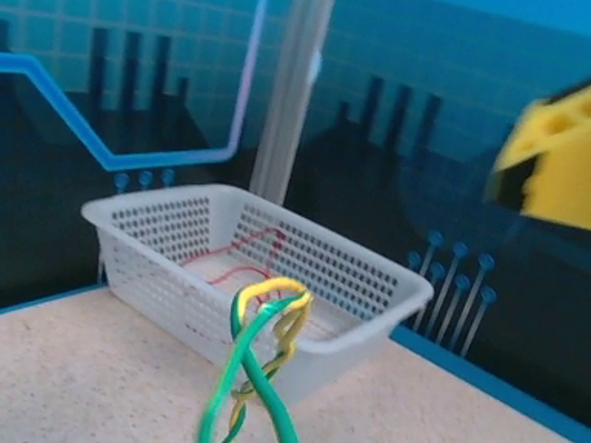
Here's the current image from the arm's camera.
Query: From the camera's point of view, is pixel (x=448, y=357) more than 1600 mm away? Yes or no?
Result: no
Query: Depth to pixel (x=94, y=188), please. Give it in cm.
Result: 69.3 cm
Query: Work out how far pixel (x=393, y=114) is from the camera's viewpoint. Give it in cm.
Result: 80.5 cm
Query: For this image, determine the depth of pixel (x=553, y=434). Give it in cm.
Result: 65.4 cm
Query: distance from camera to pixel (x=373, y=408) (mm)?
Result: 621 mm
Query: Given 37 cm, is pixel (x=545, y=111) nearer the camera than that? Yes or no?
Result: yes
